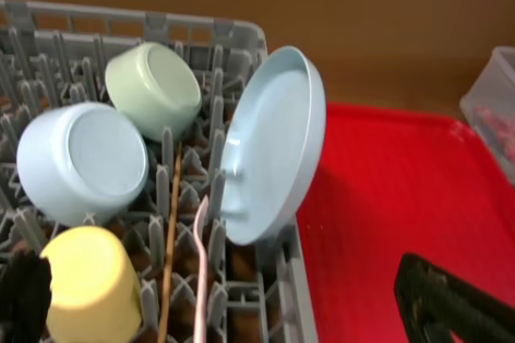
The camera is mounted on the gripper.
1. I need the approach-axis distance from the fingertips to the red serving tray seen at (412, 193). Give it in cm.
roughly 30 cm
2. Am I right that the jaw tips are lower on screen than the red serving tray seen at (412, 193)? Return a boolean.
true
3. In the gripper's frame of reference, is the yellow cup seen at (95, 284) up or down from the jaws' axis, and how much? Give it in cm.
10 cm down
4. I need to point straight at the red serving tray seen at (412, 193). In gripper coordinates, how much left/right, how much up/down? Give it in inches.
9 in to the right, 7 in down
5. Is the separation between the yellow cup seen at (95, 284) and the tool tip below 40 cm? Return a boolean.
true
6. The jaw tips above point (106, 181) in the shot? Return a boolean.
false
